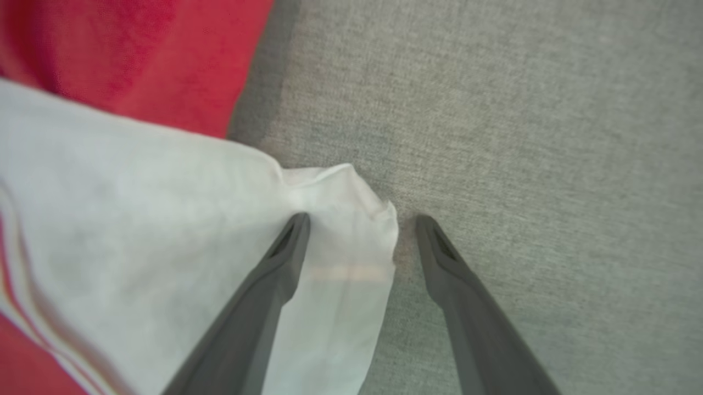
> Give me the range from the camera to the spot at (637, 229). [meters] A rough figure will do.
0.09 m
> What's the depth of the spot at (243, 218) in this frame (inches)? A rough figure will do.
4 in
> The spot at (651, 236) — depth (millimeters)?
95 mm
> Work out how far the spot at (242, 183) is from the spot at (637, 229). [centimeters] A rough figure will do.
14 cm
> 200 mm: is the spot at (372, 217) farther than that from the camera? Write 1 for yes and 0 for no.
0
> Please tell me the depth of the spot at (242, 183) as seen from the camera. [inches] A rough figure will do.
4 in
